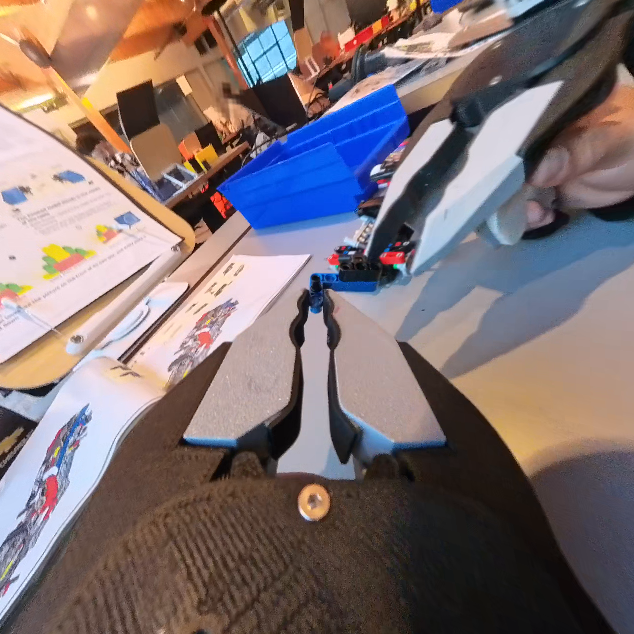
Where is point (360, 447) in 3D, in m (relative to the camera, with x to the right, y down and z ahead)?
(0.011, 0.034, 0.070)

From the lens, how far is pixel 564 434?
12.9 centimetres

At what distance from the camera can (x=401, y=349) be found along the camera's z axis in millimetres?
92

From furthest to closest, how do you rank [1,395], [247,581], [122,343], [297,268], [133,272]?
[1,395]
[122,343]
[133,272]
[297,268]
[247,581]

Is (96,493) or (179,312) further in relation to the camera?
(179,312)

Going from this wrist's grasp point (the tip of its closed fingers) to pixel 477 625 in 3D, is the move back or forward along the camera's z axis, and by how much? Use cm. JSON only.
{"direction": "back", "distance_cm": 11.5}

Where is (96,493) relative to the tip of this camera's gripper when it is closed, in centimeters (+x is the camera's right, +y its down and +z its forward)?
(-4.5, 5.1, -9.8)

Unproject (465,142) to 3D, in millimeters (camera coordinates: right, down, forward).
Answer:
(91, -106, 162)

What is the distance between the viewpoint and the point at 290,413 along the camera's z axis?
71 millimetres

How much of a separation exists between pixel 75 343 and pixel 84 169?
30.1cm

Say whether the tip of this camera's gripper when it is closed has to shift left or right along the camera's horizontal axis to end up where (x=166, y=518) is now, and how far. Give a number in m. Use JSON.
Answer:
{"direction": "left", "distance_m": 0.027}

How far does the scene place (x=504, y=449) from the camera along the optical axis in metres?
0.06

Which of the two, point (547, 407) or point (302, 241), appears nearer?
point (547, 407)

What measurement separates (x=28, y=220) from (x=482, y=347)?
562mm

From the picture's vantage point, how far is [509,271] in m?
0.21

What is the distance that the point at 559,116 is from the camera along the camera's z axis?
0.359ft

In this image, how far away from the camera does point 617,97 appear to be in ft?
0.47

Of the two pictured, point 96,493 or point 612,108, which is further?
point 612,108

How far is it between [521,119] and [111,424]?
0.35 meters

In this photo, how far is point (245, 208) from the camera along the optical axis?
52.2 cm

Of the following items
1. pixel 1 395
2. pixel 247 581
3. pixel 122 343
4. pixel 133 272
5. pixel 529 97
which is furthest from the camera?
pixel 1 395

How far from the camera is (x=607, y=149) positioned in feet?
0.46

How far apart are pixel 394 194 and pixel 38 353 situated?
0.43 meters

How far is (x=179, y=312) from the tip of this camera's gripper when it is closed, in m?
0.36

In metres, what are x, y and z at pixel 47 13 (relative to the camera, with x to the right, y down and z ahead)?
(-4.068, -4.575, 4.008)

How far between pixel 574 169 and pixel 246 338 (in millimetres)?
186
